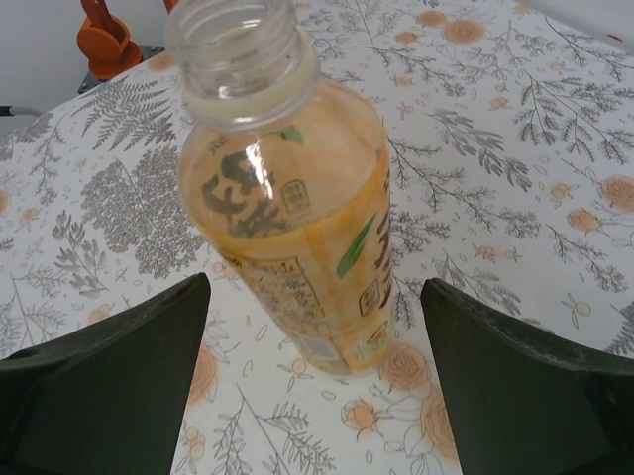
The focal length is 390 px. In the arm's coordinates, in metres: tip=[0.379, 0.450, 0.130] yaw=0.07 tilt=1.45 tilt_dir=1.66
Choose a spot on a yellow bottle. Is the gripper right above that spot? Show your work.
Yellow bottle: at (284, 163)
Where the gripper would land: (314, 286)
Gap right in the image: about 0.005 m (measured parallel to the ground, though from here the point appears left of the landing spot)
Gap up in the image: about -0.001 m
Image right, in the arm's axes = (cos(yaw), sin(yaw)) = (cos(0.07), sin(0.07)) = (0.998, 0.070)
Image up, in the arm's axes = (-sin(yaw), cos(yaw)) = (-0.070, 0.998)
Move = gap right * image right + gap up * image up = 0.005 * (0.998, 0.070) + (-0.001) * (-0.070, 0.998) = (0.005, -0.001) m
Goal = tip + move = (0.379, 0.450) + (0.005, -0.001) = (0.384, 0.449) m
Distance to move = sqrt(0.005^2 + (-0.001)^2) = 0.005 m
Lined up (within 0.02 m)? 0.005 < 0.02, so yes
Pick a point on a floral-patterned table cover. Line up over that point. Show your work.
Floral-patterned table cover: at (505, 106)
Where the gripper would land: (314, 286)
Gap right in the image: about 0.146 m
Gap up in the image: about 0.208 m
Image right, in the arm's axes = (cos(yaw), sin(yaw)) = (cos(0.07), sin(0.07)) = (0.998, 0.070)
Image up, in the arm's axes = (-sin(yaw), cos(yaw)) = (-0.070, 0.998)
Move = gap right * image right + gap up * image up = 0.146 * (0.998, 0.070) + 0.208 * (-0.070, 0.998) = (0.131, 0.218) m
Goal = tip + move = (0.379, 0.450) + (0.131, 0.218) = (0.510, 0.668) m
Distance to move = sqrt(0.131^2 + 0.218^2) = 0.254 m
Lined up before moving (within 0.02 m)? 0.254 >= 0.02, so no
